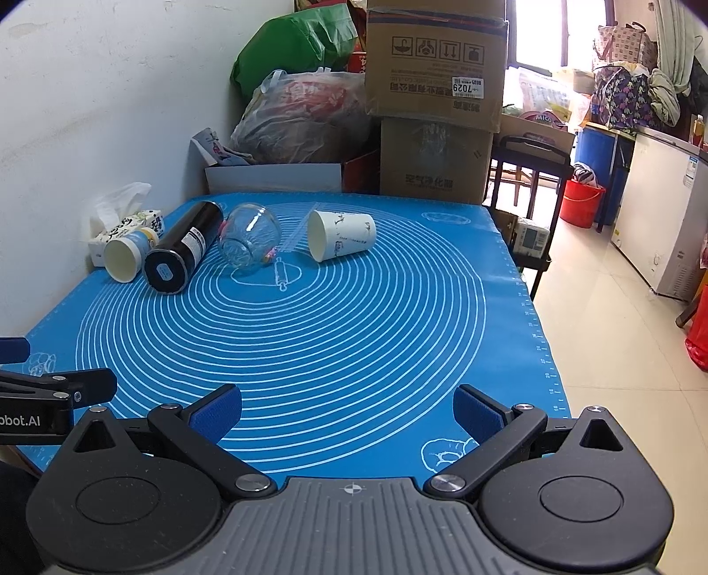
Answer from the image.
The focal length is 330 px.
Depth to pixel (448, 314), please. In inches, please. 13.5 inches.
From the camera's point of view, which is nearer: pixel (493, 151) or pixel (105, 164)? Pixel (105, 164).
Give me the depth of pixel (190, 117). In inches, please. 24.9 inches.
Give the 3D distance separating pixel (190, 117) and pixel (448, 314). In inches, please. 29.3 inches.
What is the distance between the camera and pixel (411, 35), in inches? 16.9 inches.
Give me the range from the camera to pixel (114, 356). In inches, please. 11.3 inches.
